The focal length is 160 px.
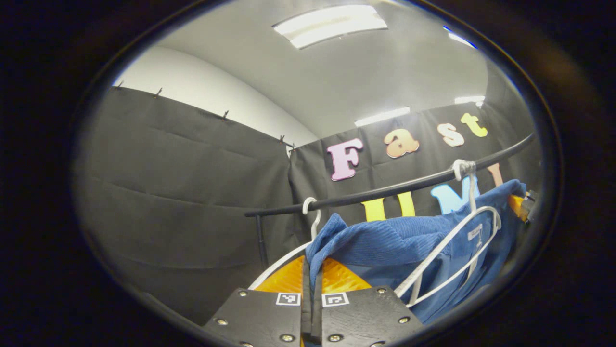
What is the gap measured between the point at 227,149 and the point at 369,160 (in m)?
1.01

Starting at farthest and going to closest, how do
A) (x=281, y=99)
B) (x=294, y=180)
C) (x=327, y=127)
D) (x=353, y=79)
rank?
(x=327, y=127)
(x=281, y=99)
(x=353, y=79)
(x=294, y=180)

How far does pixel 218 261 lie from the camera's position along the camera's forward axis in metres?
0.61

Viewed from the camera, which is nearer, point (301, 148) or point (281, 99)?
point (301, 148)

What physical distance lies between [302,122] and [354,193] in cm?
238.3

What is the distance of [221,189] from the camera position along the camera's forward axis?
2.746ft

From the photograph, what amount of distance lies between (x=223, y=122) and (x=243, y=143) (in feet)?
0.90

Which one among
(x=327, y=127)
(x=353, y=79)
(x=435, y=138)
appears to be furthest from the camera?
(x=327, y=127)

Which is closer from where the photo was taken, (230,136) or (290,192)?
(230,136)

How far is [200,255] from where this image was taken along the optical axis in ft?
1.80

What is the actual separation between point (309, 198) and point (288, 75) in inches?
90.85

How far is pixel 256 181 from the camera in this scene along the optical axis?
1.08 metres

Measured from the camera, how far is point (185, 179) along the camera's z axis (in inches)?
26.11

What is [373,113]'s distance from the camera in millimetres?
2541

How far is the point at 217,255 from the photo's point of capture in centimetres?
62.8

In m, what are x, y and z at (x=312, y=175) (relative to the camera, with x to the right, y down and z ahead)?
(0.037, 0.009, 1.253)

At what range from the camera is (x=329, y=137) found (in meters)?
1.34

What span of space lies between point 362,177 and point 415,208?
43.3 centimetres

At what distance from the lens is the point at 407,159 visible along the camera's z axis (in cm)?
82.2

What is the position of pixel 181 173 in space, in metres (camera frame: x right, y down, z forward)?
(-0.713, -0.009, 0.653)

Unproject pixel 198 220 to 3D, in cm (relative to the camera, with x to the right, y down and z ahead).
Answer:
(-58.8, 27.6, 64.1)

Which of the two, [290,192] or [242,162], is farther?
[290,192]

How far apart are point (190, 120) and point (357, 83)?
2275mm
